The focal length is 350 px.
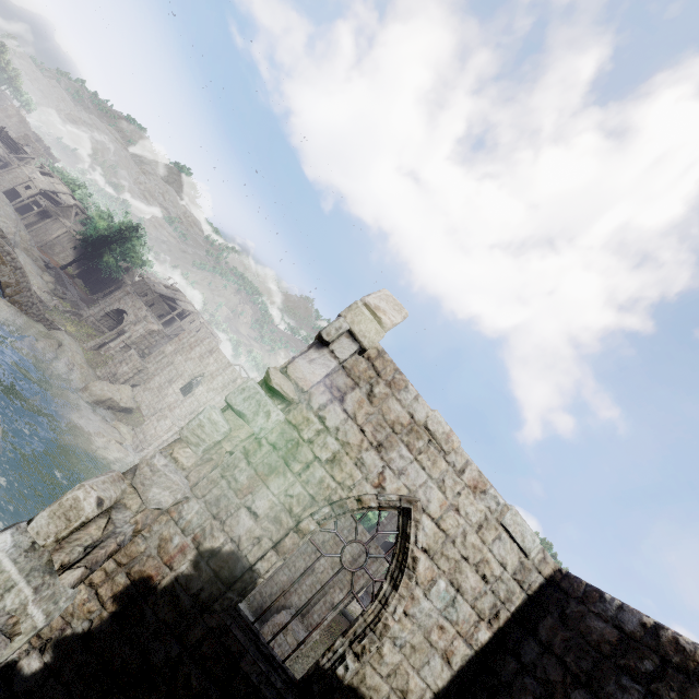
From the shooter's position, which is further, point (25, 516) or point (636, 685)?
point (25, 516)

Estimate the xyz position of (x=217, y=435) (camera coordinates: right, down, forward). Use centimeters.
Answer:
(-124, 81, 329)

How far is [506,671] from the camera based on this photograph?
5.23 m

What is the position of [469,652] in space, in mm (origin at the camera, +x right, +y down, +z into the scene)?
(1898, 4810, 5547)

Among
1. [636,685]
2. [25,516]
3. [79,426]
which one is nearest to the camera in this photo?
[636,685]

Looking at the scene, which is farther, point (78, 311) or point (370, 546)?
point (78, 311)

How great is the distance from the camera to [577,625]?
5113mm

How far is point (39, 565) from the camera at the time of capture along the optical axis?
2.01 metres

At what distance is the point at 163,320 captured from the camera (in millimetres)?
51656

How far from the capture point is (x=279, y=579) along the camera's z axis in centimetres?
2598

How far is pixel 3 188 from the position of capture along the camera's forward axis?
58250 mm

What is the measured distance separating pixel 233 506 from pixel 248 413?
235 centimetres

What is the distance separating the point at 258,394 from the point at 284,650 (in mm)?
24747

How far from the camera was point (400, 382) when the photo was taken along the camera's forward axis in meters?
6.06

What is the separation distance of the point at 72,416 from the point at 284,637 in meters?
21.4

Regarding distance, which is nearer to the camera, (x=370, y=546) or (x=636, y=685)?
(x=636, y=685)

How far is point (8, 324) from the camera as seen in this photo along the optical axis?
2903 cm

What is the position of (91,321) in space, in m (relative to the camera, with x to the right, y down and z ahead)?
(-29.84, -3.22, 40.38)

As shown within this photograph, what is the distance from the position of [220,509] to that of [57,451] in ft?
81.3

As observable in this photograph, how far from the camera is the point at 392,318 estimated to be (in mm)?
4582

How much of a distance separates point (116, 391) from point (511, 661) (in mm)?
34952

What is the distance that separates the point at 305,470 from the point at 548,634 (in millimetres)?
4416

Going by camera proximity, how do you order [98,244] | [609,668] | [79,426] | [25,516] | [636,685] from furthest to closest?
[98,244], [79,426], [25,516], [609,668], [636,685]
